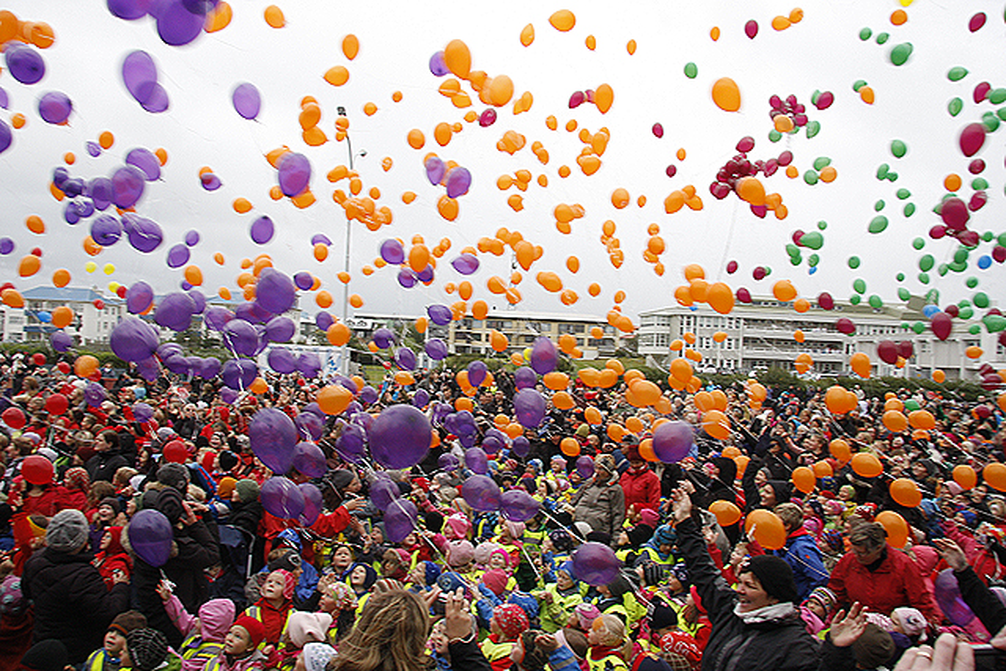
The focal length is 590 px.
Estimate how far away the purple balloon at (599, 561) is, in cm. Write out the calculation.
Edges: (572, 563), (620, 563)
Physical size ≈ 27.3 cm
Size in pixels = 620 − 572 = 48 px
Distance from the camera = focal length × physical size / size in pixels = 590 × 27.3 / 48 = 335.6 cm
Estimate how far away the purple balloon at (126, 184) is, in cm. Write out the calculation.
Edges: (127, 164), (127, 208)
Physical size ≈ 34.0 cm
Size in pixels = 208 − 164 = 44 px
Distance from the camera = focal length × physical size / size in pixels = 590 × 34.0 / 44 = 455.9 cm
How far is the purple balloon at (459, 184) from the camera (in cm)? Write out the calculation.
Edges: (458, 166), (458, 197)
Physical size ≈ 29.8 cm
Size in pixels = 197 − 166 = 31 px
Distance from the camera = focal length × physical size / size in pixels = 590 × 29.8 / 31 = 567.2 cm
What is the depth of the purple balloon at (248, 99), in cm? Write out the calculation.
Edges: (246, 83), (246, 119)
Physical size ≈ 28.4 cm
Size in pixels = 119 − 83 = 36 px
Distance from the camera = focal length × physical size / size in pixels = 590 × 28.4 / 36 = 465.4 cm
